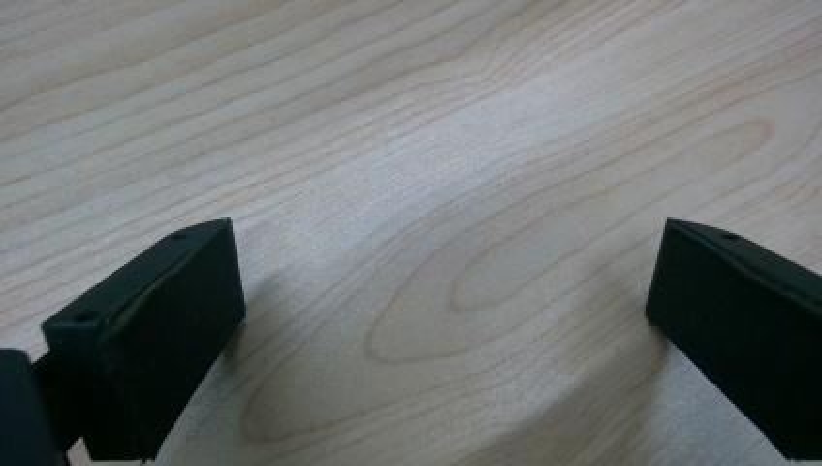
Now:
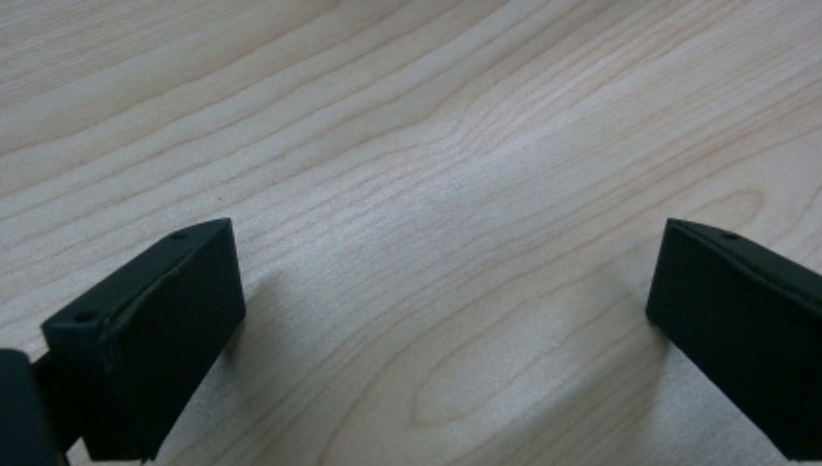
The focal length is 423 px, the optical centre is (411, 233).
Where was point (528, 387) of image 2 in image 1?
[556, 278]
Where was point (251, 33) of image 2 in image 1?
out of view
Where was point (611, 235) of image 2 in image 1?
[630, 157]
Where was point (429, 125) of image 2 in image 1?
[463, 61]
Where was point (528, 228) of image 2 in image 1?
[554, 148]
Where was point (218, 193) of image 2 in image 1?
[272, 114]
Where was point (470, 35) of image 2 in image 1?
out of view
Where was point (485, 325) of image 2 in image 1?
[517, 227]
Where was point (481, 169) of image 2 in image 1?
[511, 99]
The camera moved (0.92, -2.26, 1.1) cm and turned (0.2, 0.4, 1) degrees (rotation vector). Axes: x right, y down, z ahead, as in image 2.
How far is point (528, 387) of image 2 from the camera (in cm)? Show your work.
Same point in image 1: (556, 278)
Lens distortion: small
Corrected for the turn = (556, 278) rotated by (-0.2, -0.4, -1) degrees = (554, 277)
Shift in y = 277 - 387 = -110 px
Pixels from centre = 277 - 233 = 44 px
Depth = (focal length * move down - pixels from centre * move ahead) / shift = (423 * (-2.26) - 44 * 1.1) / (-110) = (-955.98 - 48.4) / (-110) = -1004.38 / (-110) = 9.1 cm
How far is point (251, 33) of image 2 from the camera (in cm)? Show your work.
Same point in image 1: out of view, so can't triangulate
Depth ~ 13.6 cm
